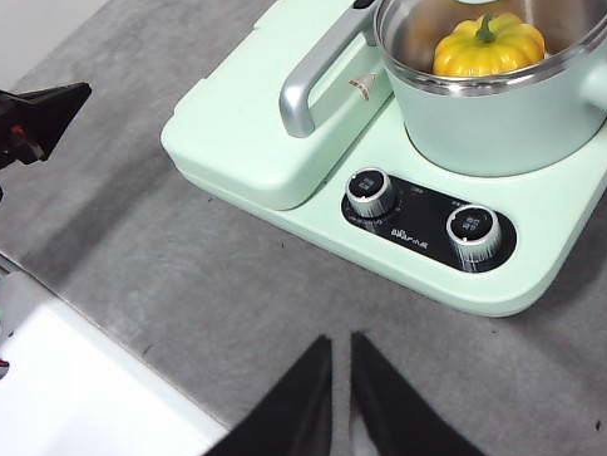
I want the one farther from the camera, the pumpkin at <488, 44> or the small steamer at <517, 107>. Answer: The pumpkin
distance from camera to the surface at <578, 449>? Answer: Approx. 32.8 cm
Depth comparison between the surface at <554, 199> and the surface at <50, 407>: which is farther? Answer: The surface at <50, 407>
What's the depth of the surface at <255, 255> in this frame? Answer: Approx. 50.5 cm
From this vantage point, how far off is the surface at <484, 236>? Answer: Approx. 35.1 cm
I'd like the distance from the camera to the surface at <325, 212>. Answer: Approx. 43.1 cm
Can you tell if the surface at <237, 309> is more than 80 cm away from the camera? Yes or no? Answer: No
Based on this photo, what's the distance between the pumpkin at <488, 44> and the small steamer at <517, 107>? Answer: Approx. 7.9 cm
